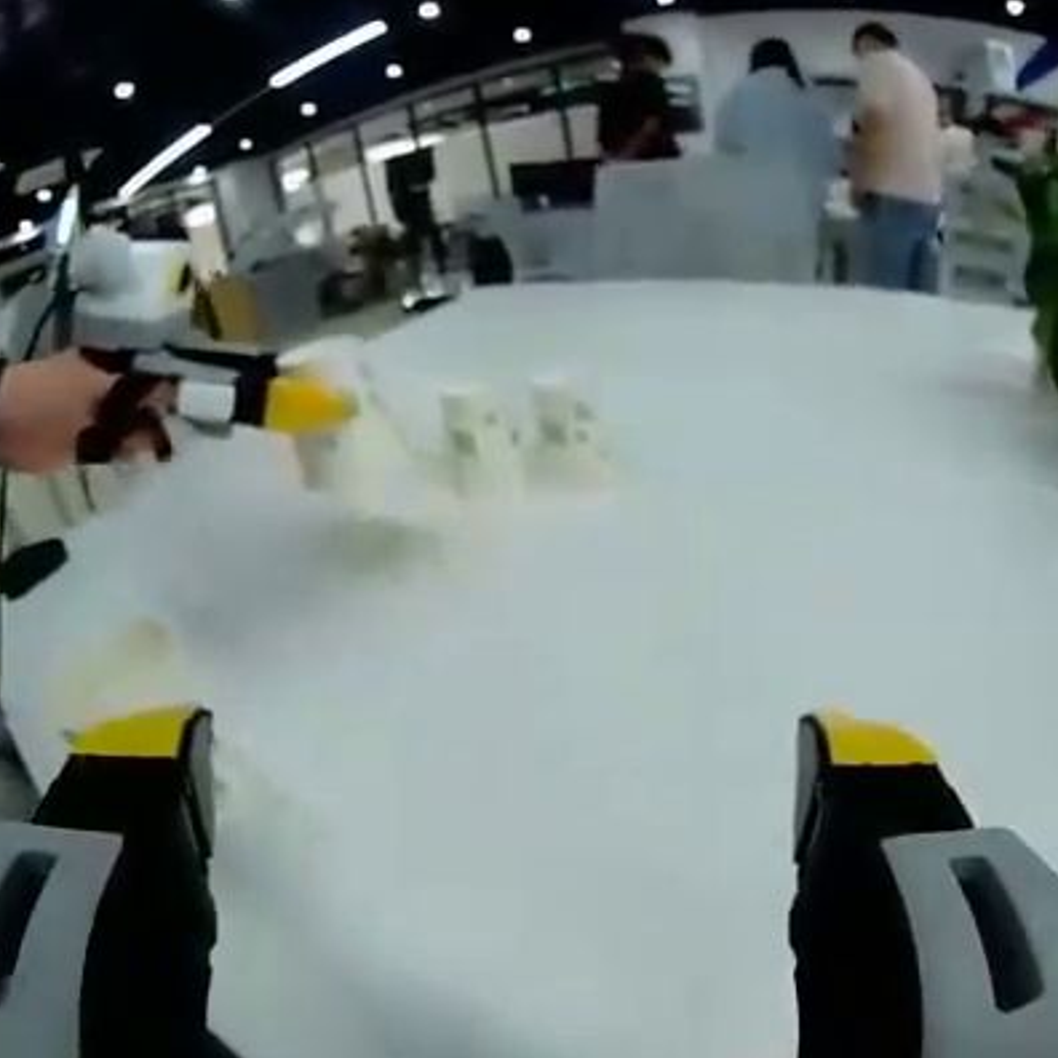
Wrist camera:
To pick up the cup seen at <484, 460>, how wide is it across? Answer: Roughly 0.057 m.
